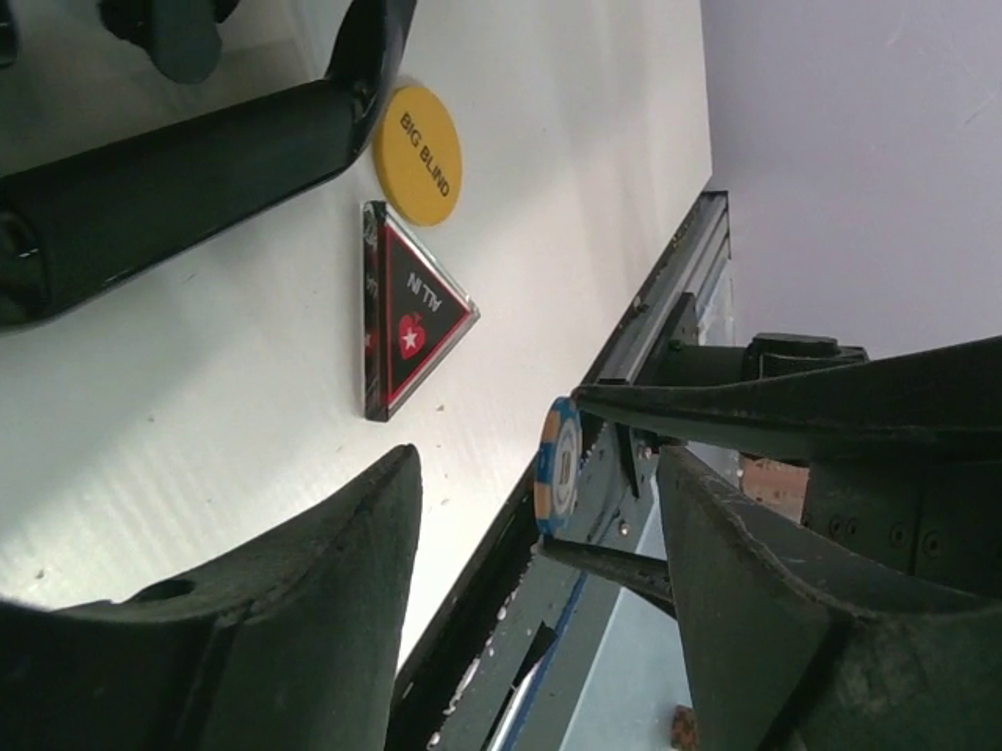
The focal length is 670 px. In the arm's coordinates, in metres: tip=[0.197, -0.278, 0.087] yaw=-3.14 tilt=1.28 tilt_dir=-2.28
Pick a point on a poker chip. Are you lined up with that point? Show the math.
Poker chip: pixel (559, 445)
Spot straight below the gripper: (266, 435)
Gap right in the picture ~ 0.029 m
Gap up in the picture ~ -0.002 m
Picture right, in the arm's axes = (cos(yaw), sin(yaw)) = (cos(-3.14), sin(-3.14)) = (-1.000, -0.002)
Picture up, in the arm's axes = (-sin(yaw), cos(yaw)) = (0.002, -1.000)
Move = gap right * picture right + gap up * picture up = 0.029 * (-1.000, -0.002) + (-0.002) * (0.002, -1.000) = (-0.029, 0.002) m
Goal = tip + move = (0.197, -0.278) + (-0.029, 0.002) = (0.168, -0.276) m
Length of the move = sqrt((-0.029)**2 + 0.002**2) = 0.029 m
Lined up (within 0.02 m)? 0.029 >= 0.02, so no
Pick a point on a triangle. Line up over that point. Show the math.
Triangle: pixel (420, 312)
Spot straight below the gripper: (266, 435)
Gap right in the picture ~ 0.061 m
Gap up in the picture ~ 0.035 m
Picture right, in the arm's axes = (cos(yaw), sin(yaw)) = (cos(-3.14), sin(-3.14)) = (-1.000, -0.002)
Picture up, in the arm's axes = (-sin(yaw), cos(yaw)) = (0.002, -1.000)
Move = gap right * picture right + gap up * picture up = 0.061 * (-1.000, -0.002) + 0.035 * (0.002, -1.000) = (-0.061, -0.035) m
Goal = tip + move = (0.197, -0.278) + (-0.061, -0.035) = (0.136, -0.313) m
Length of the move = sqrt((-0.061)**2 + (-0.035)**2) = 0.070 m
Lined up already (within 0.02 m)? 0.070 >= 0.02, so no
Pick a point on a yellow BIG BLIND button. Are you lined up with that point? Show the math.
Yellow BIG BLIND button: pixel (417, 141)
Spot straight below the gripper: (266, 435)
Gap right in the picture ~ 0.063 m
Gap up in the picture ~ 0.094 m
Picture right, in the arm's axes = (cos(yaw), sin(yaw)) = (cos(-3.14), sin(-3.14)) = (-1.000, -0.002)
Picture up, in the arm's axes = (-sin(yaw), cos(yaw)) = (0.002, -1.000)
Move = gap right * picture right + gap up * picture up = 0.063 * (-1.000, -0.002) + 0.094 * (0.002, -1.000) = (-0.063, -0.094) m
Goal = tip + move = (0.197, -0.278) + (-0.063, -0.094) = (0.134, -0.372) m
Length of the move = sqrt((-0.063)**2 + (-0.094)**2) = 0.113 m
Lined up (within 0.02 m)? 0.113 >= 0.02, so no
